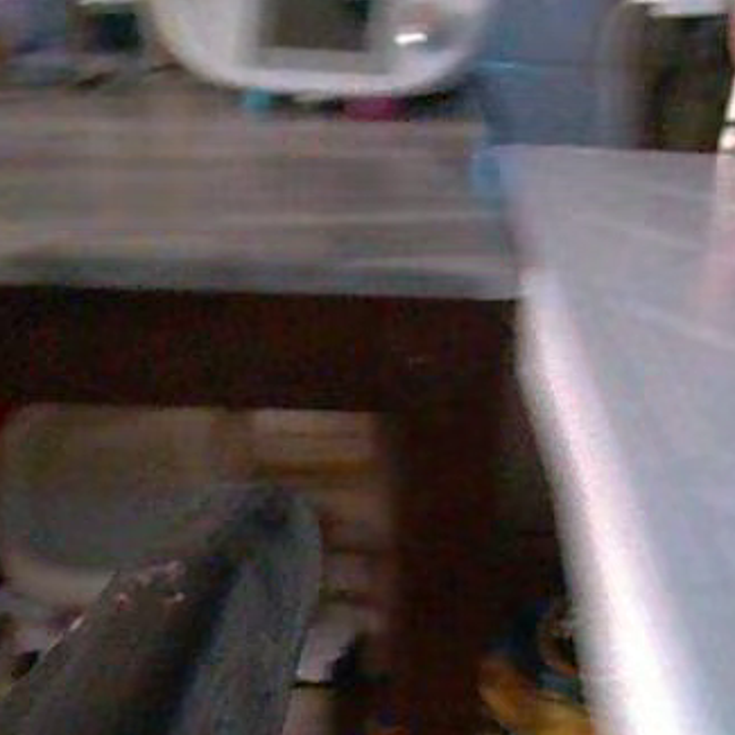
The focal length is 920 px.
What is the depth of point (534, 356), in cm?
40.8
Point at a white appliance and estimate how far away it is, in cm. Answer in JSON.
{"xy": [297, 19], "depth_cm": 73.8}
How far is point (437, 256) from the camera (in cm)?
46.6
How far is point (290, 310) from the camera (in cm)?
46.4
